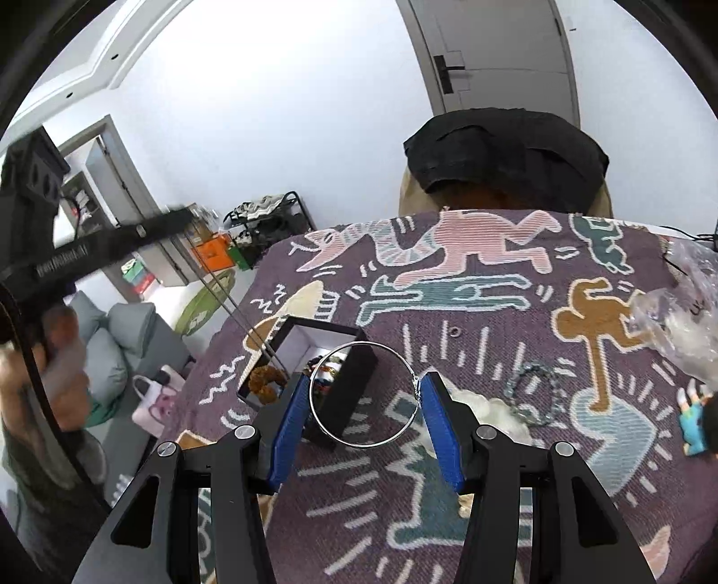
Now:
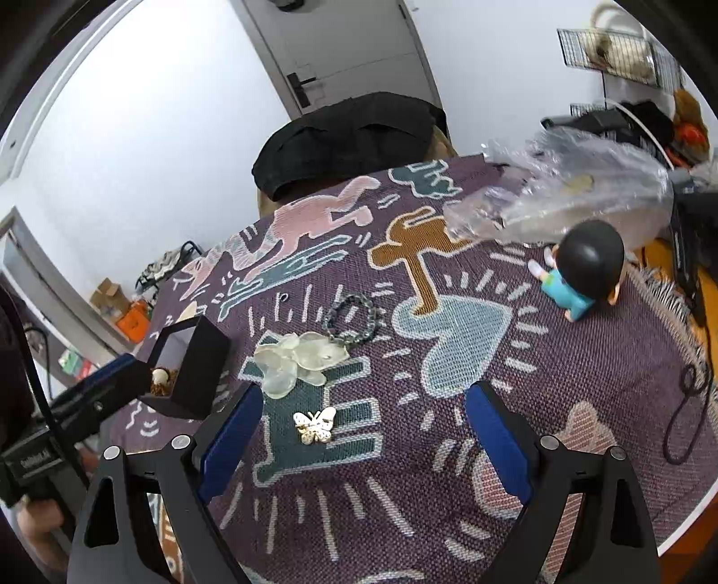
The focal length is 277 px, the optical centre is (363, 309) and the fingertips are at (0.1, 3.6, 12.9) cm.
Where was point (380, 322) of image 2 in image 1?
[560, 406]
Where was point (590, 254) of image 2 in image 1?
out of view
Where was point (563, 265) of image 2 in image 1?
[705, 412]
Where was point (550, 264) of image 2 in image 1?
[692, 398]
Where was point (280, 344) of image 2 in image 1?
[473, 406]
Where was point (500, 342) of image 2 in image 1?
[642, 459]
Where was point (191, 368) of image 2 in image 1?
[336, 392]
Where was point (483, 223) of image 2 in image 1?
[654, 327]
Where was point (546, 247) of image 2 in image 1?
[692, 378]
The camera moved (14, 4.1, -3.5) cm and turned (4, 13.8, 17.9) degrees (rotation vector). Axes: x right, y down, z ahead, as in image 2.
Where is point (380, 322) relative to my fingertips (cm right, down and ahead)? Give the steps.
In image 1: (560, 406)
Lens distortion: too large to triangulate
Estimated depth ~ 27.6 cm
Right of the camera = (x - centre x) * depth / focal length = (380 - 363) * 27.6 / 277 = 1.7 cm
Down from the camera = (y - centre y) * depth / focal length = (322 - 309) * 27.6 / 277 = 1.3 cm
From the fingertips = (right, down, depth) - fingertips = (1.7, 1.3, 27.6) - (0.1, 3.6, 12.9) = (1.6, -2.3, 14.7) cm
Between the fingers? no
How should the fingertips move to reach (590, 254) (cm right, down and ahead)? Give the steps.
In image 1: out of view, so can't triangulate
Estimated depth ~ 14.6 cm
Right of the camera ~ 16.3 cm
Down from the camera ~ -4.0 cm
From the fingertips = (right, down, depth) - fingertips = (16.3, -4.0, 14.6) - (0.1, 3.6, 12.9) = (16.2, -7.6, 1.7) cm
Between the fingers? no
